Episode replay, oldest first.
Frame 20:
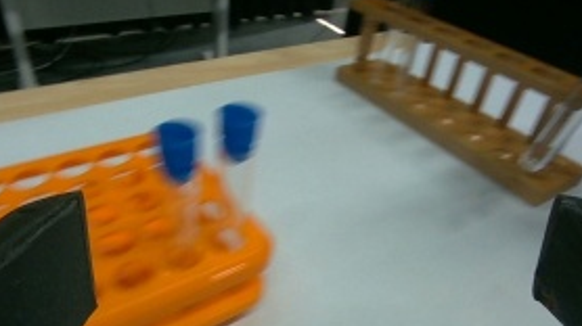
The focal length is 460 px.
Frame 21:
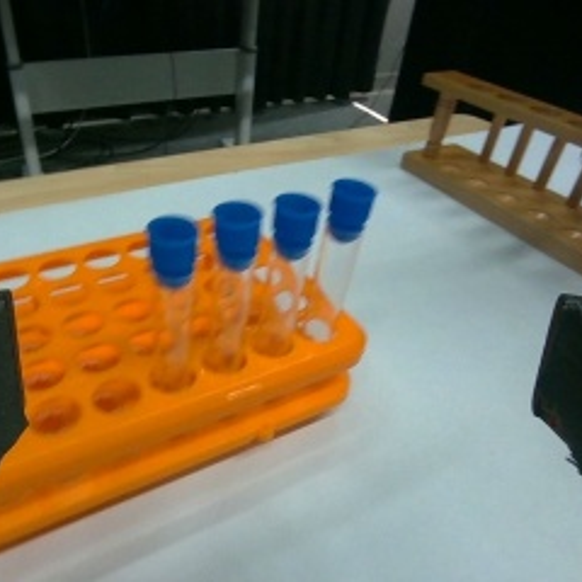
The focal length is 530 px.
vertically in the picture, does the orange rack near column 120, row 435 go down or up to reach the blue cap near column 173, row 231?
up
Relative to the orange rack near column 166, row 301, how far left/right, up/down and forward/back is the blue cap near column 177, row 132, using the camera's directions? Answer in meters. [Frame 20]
right 0.011 m, then up 0.067 m, then back 0.032 m
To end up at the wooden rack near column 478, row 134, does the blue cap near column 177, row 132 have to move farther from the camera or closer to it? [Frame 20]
farther
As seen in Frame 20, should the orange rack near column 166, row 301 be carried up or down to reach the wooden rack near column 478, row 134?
up
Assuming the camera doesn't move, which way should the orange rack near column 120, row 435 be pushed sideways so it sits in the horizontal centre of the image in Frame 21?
right
